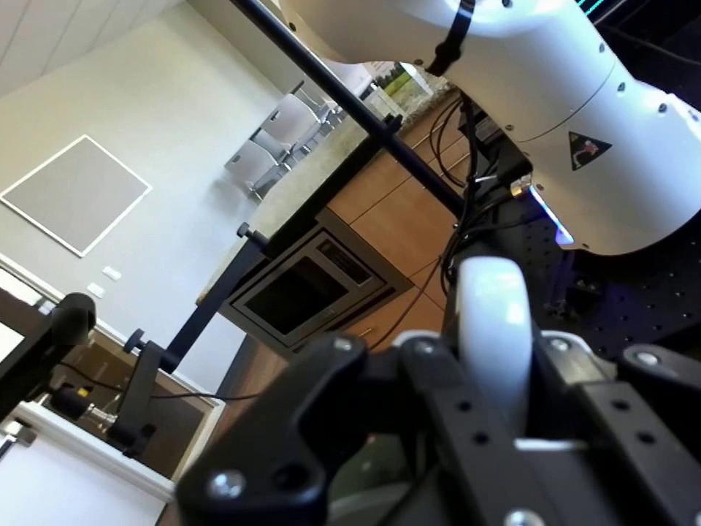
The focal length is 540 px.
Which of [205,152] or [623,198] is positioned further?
[205,152]

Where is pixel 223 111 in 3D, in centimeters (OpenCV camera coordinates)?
(-145.4, -175.3, 631.2)

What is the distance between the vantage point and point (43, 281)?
15.610ft

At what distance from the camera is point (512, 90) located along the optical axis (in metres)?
0.44

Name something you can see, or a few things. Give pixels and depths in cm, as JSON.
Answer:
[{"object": "handle", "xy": [496, 321], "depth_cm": 12.6}]

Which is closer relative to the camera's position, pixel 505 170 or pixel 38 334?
pixel 38 334

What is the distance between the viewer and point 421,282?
1983mm

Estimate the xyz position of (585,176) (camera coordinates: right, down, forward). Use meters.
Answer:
(0.205, -0.075, 0.454)

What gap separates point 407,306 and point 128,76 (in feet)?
16.60

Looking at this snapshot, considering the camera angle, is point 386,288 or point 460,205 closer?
point 460,205

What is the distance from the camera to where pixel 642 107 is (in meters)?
0.43

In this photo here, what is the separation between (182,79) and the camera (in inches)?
243.69

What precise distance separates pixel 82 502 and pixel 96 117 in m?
3.56

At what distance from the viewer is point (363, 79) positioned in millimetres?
3153

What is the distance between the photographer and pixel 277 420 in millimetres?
100

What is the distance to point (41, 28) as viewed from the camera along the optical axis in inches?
180.13

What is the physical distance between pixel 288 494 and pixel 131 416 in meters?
0.58

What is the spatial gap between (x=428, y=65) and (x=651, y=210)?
0.755 ft
